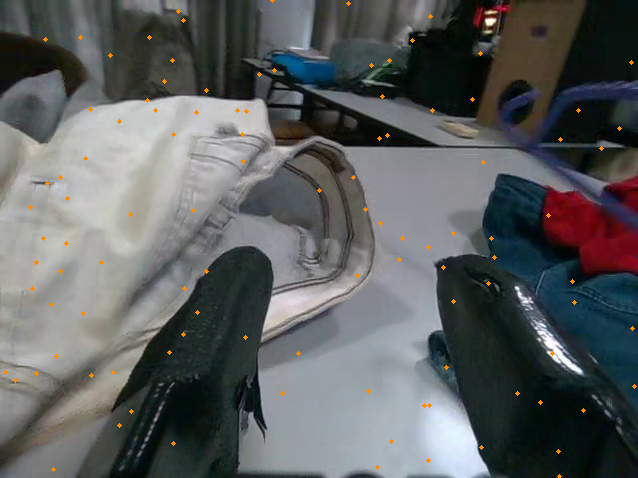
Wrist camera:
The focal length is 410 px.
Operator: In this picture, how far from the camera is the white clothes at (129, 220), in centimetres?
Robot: 18.3 centimeters
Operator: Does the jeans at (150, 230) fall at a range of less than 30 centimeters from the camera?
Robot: Yes
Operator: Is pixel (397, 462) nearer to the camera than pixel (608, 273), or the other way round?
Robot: Pixel (397, 462)
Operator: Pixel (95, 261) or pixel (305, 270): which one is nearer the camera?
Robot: Pixel (95, 261)
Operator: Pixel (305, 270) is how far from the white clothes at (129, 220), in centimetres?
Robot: 12.0 centimeters
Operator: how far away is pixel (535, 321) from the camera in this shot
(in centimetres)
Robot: 6.5 centimeters
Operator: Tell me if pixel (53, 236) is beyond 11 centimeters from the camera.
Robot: Yes
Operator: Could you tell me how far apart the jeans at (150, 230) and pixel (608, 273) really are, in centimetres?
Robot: 32.4 centimeters
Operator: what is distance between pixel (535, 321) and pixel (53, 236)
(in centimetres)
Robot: 17.5 centimeters
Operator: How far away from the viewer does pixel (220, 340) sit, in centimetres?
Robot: 6.4 centimeters
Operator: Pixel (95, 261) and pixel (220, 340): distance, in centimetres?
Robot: 12.9 centimeters
